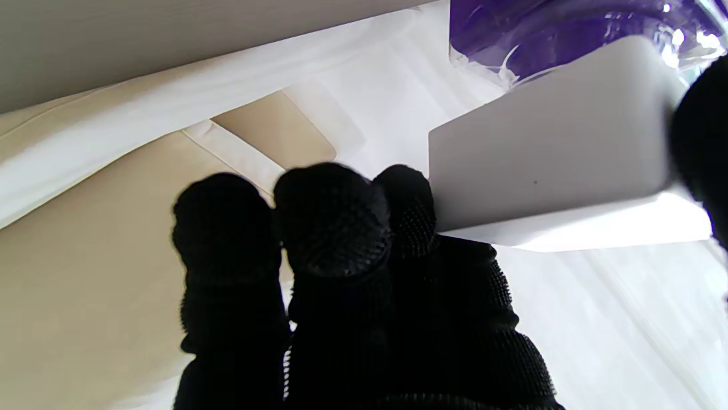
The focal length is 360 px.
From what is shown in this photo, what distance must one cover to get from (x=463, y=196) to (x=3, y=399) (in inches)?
15.59

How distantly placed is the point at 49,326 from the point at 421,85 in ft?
1.635

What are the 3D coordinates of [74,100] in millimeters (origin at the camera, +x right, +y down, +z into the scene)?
(-265, -96, 353)

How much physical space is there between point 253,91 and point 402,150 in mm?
200

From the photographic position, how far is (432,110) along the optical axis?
534mm

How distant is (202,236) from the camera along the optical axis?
68 millimetres

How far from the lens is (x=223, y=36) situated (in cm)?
39.9

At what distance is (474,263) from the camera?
106 mm

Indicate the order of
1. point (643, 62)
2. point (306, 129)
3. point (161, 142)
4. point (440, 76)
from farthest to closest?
1. point (440, 76)
2. point (306, 129)
3. point (161, 142)
4. point (643, 62)

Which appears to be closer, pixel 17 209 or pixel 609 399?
pixel 17 209

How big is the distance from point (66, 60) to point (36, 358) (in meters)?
0.244

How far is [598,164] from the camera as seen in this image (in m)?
0.067

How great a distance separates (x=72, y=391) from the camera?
0.305m

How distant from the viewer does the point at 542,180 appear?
75 millimetres

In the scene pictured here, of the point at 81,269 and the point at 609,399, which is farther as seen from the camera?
the point at 609,399

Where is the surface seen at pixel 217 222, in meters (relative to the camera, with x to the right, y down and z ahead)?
(-0.026, 0.003, 0.068)

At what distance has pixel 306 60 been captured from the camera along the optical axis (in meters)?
0.465

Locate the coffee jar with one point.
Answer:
[556, 13]

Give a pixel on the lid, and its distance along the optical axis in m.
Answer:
(556, 154), 0.074 m
